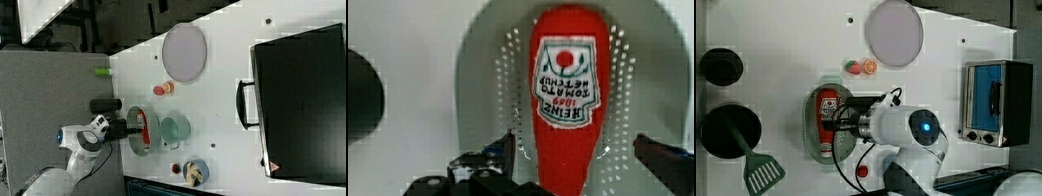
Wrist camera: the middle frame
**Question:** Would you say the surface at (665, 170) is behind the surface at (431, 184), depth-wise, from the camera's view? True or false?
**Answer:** True

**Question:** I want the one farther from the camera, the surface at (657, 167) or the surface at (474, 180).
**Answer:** The surface at (657, 167)

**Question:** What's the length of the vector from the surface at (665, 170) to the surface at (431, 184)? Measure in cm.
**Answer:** 11.9 cm

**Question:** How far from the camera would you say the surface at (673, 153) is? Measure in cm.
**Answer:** 13.2 cm

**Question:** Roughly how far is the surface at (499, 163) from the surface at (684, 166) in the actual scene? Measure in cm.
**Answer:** 8.8 cm

